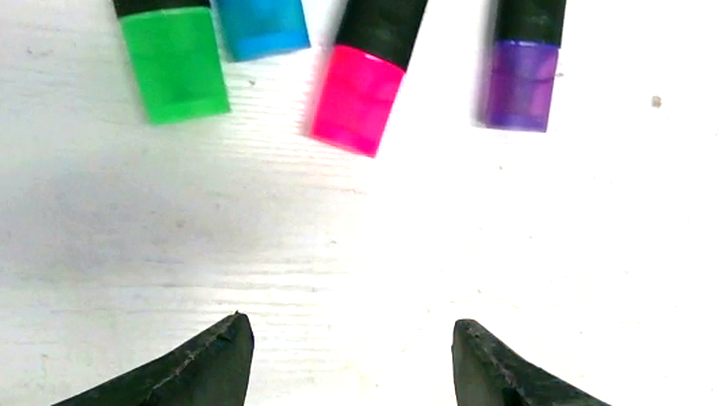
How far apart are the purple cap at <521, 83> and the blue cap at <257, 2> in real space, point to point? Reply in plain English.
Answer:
About 9.9 centimetres.
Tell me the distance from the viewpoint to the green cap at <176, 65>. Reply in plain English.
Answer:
Roughly 15.9 centimetres.
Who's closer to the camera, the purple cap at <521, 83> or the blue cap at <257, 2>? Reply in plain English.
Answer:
The blue cap is closest.
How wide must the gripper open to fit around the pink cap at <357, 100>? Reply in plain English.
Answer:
2.6 centimetres, roughly.
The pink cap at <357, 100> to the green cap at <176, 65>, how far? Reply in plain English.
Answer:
They're about 5.9 centimetres apart.
